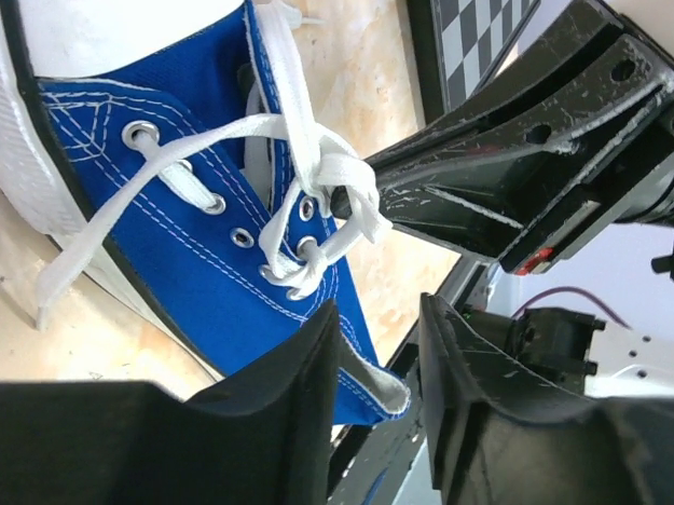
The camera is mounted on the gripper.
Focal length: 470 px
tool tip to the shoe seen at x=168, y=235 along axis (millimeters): 20
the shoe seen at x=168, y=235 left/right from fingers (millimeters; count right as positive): -71
